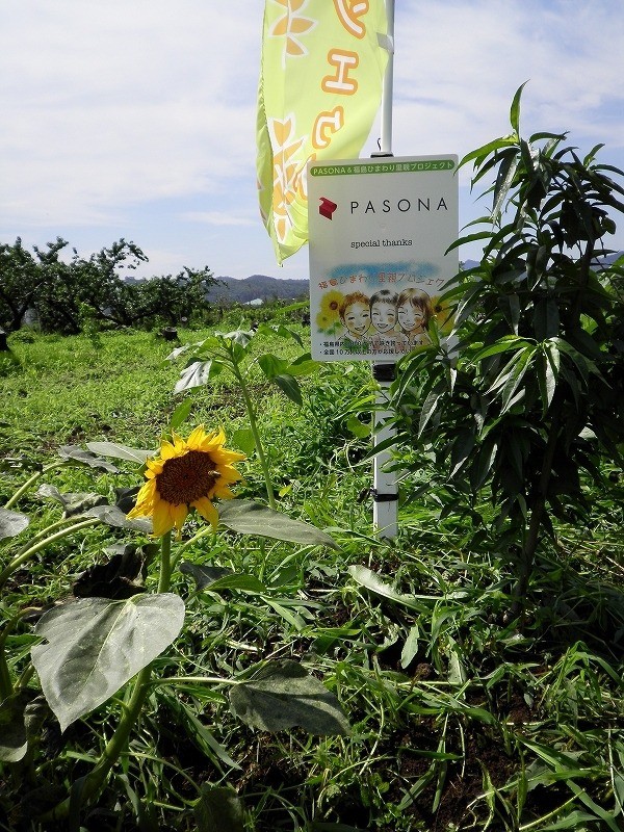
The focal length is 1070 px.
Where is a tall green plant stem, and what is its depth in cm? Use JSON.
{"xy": [128, 710], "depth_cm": 140.0}
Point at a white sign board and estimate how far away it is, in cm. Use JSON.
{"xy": [379, 253], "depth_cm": 204.2}
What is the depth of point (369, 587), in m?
1.902
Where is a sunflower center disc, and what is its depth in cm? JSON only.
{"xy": [187, 477], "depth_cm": 139.9}
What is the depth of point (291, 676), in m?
1.430
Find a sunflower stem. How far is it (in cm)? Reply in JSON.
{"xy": [257, 439], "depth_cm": 210.8}
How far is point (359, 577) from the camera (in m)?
1.930
